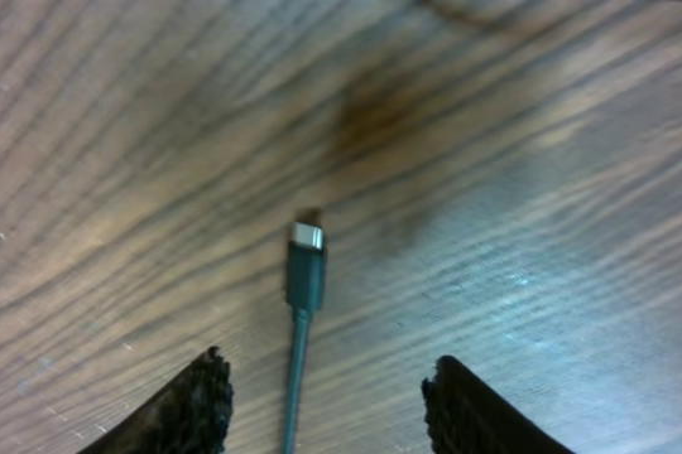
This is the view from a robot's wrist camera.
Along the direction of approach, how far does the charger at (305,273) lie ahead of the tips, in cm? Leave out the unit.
4
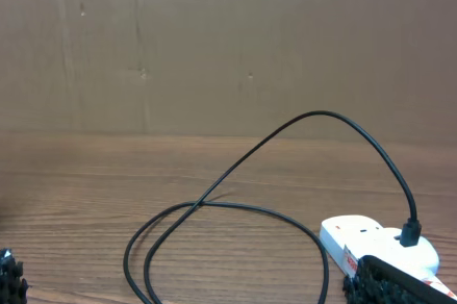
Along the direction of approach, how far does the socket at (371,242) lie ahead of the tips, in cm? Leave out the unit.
17
